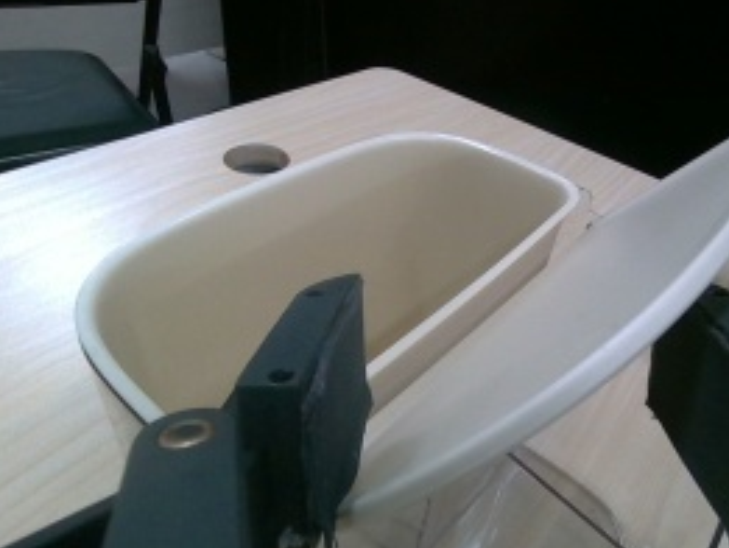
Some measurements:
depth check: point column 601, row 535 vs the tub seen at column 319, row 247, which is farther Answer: point column 601, row 535
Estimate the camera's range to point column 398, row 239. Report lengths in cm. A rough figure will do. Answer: 24 cm
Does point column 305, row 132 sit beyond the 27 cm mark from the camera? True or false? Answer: true
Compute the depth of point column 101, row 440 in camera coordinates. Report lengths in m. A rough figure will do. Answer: 0.28 m
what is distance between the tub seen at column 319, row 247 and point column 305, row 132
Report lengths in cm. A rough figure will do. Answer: 34 cm
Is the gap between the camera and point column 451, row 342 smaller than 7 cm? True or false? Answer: false
